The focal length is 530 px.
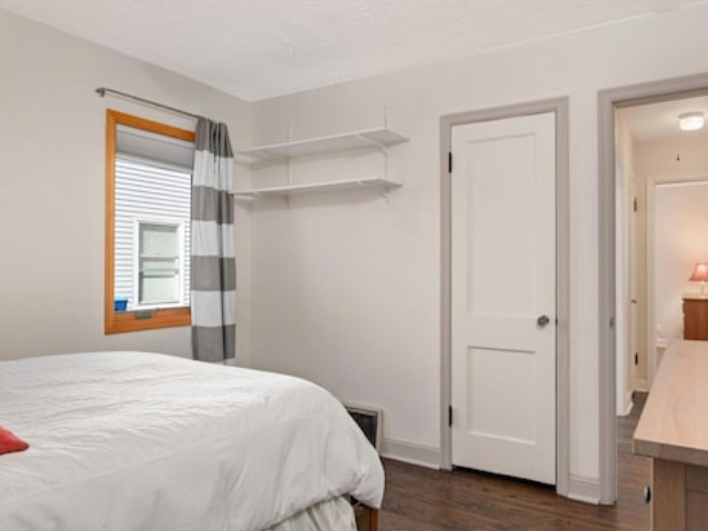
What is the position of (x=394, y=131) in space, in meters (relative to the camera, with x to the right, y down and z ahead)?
(0.27, -0.86, 3.37)

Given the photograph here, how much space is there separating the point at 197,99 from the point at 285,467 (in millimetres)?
2865

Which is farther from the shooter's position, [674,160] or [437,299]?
[674,160]

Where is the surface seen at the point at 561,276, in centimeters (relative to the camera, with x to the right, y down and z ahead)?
(113, 6, 281)

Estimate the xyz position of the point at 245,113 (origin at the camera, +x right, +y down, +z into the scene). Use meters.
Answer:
(-0.83, -1.18, 4.16)

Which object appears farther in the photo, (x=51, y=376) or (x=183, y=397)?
(x=51, y=376)

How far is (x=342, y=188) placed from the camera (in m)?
3.63

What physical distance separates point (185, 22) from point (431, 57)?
1.41m

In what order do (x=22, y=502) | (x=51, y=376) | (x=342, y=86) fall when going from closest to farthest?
(x=22, y=502)
(x=51, y=376)
(x=342, y=86)

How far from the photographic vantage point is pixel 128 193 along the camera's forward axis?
3397mm

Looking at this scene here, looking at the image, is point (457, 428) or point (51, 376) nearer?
point (51, 376)

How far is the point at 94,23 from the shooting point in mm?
2929

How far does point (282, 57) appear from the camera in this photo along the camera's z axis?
3311 mm

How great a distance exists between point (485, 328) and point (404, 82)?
1.65 m

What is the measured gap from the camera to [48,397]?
181 cm

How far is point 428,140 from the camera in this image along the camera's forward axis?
3293 mm

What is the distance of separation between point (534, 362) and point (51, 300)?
105 inches

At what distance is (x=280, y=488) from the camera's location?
5.49ft

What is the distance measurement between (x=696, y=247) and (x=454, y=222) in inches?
205

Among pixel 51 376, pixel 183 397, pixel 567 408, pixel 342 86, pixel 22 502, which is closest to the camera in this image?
pixel 22 502

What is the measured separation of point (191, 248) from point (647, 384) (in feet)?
14.8

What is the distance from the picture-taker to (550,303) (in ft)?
9.37

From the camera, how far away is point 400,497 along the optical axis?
279 cm
